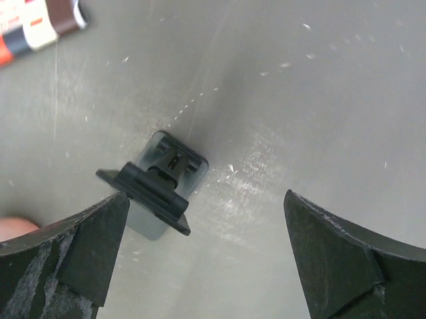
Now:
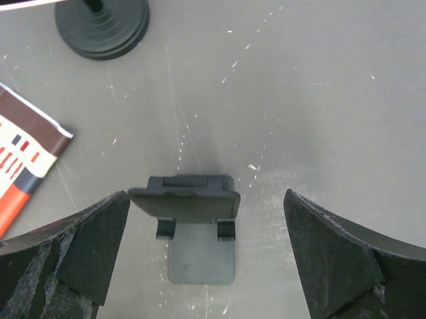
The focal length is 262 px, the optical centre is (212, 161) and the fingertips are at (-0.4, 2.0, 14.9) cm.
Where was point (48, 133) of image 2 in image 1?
[60, 4]
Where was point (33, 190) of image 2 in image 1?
[19, 54]
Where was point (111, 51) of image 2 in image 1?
out of view
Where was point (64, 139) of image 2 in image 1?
[75, 25]
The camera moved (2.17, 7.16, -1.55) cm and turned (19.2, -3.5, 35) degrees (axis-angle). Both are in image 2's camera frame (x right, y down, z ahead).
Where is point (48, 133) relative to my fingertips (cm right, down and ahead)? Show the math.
Same point in image 1: (60, 4)
Lens distortion: small
Without the rotation = (60, 4) rotated by (-19.2, 3.5, -35) degrees = (59, 199)
Parallax in y = 199 - 133 = 66 px
Pixels from centre = 199 - 161 = 38 px
Depth = (focal length × move down - pixels from centre × move ahead) / parallax = (262 × 7.16 - 38 × (-1.55)) / 66 = (1875.92 - (-58.9)) / 66 = 1934.82 / 66 = 29.3 cm
Right of the camera ≈ -18.6 cm
Down from the camera ≈ -3.2 cm
Offset = (right, down, depth) - fingertips = (-18.6, -3.2, 29.3) - (-0.4, 2.0, 14.9) = (-18.2, -5.2, 14.4) cm
Between the fingers? no
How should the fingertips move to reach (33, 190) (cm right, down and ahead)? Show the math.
Same point in image 1: (19, 54)
Lens distortion: small
Without the rotation = (19, 54) rotated by (-19.2, 3.5, -35) degrees = (43, 261)
Parallax in y = 261 - 190 = 71 px
Pixels from centre = 261 - 161 = 100 px
Depth = (focal length × move down - pixels from centre × move ahead) / parallax = (262 × 7.16 - 100 × (-1.55)) / 71 = (1875.92 - (-155)) / 71 = 2030.92 / 71 = 28.6 cm
Right of the camera ≈ -19.8 cm
Down from the camera ≈ 3.2 cm
Offset = (right, down, depth) - fingertips = (-19.8, 3.2, 28.6) - (-0.4, 2.0, 14.9) = (-19.4, 1.2, 13.7) cm
Between the fingers? no
